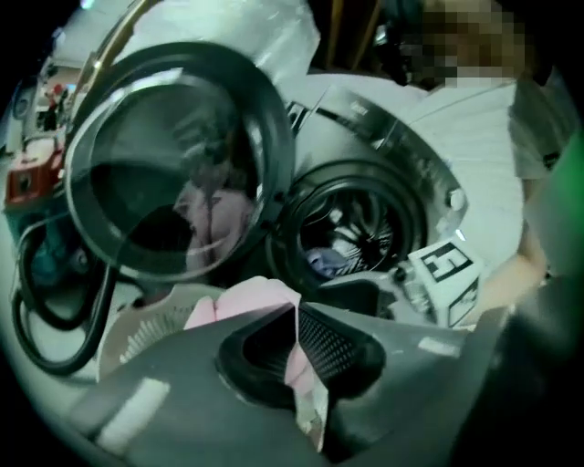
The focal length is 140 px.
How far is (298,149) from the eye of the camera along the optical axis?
0.324 m

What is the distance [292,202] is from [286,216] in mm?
46

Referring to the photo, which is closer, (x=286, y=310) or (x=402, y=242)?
(x=286, y=310)

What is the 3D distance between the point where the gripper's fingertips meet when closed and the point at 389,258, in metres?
0.456

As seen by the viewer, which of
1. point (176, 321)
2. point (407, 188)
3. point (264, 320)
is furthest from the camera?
point (407, 188)

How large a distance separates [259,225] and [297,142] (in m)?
0.239

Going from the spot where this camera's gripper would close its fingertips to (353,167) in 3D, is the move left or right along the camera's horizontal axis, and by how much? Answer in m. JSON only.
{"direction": "right", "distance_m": 0.146}

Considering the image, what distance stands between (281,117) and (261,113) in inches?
1.59

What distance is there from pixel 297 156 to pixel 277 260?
0.320 meters

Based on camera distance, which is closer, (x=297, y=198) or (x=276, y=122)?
(x=276, y=122)

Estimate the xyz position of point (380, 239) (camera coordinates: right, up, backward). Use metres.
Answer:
(0.530, -0.030, -0.743)

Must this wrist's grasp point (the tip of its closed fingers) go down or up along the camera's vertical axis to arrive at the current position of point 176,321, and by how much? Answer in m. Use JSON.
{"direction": "down", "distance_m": 0.152}

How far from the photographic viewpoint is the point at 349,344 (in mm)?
54

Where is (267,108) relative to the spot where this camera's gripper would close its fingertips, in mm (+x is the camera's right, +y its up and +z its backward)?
(-49, 263, -70)

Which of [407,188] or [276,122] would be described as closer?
[276,122]

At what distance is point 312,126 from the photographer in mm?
301

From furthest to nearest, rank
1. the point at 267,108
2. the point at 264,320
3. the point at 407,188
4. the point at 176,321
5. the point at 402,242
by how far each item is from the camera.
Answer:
the point at 402,242, the point at 407,188, the point at 176,321, the point at 267,108, the point at 264,320

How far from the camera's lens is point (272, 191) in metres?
0.291

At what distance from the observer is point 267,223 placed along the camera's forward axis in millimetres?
345

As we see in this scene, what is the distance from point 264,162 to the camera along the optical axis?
0.762ft

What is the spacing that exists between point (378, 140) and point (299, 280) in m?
0.480

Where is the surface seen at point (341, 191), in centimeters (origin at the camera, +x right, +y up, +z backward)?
(13.0, 11.6, -34.5)

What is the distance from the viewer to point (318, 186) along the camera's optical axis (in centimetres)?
35.3

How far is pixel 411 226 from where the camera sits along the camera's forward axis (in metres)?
0.325

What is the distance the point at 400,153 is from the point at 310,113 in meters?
0.255

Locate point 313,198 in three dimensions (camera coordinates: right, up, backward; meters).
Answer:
(0.057, 0.099, -0.366)

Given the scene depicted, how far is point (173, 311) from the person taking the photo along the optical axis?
0.726 feet
